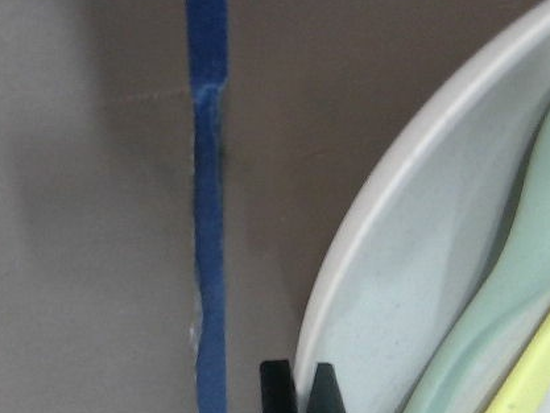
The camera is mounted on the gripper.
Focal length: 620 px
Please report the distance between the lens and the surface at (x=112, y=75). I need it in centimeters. Roughly 15.6 centimeters.
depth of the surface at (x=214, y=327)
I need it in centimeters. Somewhere near 19.4 centimeters.
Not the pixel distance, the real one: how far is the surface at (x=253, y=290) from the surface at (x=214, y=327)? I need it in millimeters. Just about 18 millimeters.
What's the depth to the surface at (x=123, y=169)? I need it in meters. It's roughly 0.166 meters from the lens.
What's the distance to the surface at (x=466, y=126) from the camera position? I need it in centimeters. I'd estimate 15.5 centimeters.
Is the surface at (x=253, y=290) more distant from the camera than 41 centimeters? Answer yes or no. No.
